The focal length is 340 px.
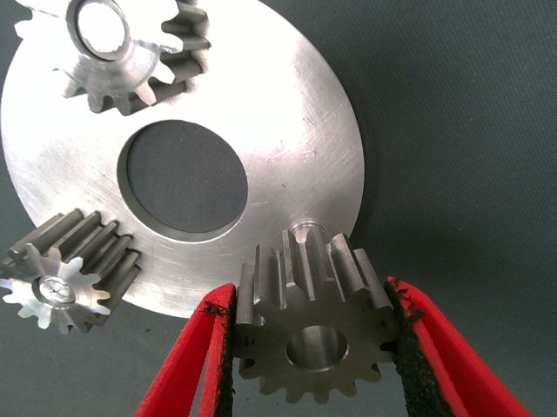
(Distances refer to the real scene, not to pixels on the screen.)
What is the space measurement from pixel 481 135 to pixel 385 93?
40mm

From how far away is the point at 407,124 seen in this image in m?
0.118

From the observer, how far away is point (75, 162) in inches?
4.88

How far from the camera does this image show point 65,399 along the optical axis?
0.196 m

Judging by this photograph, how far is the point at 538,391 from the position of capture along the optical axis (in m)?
0.177

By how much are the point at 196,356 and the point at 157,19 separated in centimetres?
8.5

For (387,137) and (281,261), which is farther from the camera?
(387,137)

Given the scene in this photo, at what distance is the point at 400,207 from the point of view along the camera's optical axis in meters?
0.133

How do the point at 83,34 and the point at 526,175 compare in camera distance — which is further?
the point at 526,175

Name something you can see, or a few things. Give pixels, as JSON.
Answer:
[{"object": "small gear", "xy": [313, 327]}]

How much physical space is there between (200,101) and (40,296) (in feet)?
0.310

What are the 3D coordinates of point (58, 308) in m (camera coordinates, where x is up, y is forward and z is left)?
(-0.040, 0.124, 0.084)

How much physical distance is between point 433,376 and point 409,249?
82 mm

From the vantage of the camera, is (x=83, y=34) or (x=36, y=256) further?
(x=36, y=256)

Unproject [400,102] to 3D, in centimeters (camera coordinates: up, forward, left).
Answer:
(3.5, 11.5, -4.0)

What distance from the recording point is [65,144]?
0.397 feet

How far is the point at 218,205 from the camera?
0.136m

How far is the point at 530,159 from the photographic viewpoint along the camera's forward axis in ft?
0.409
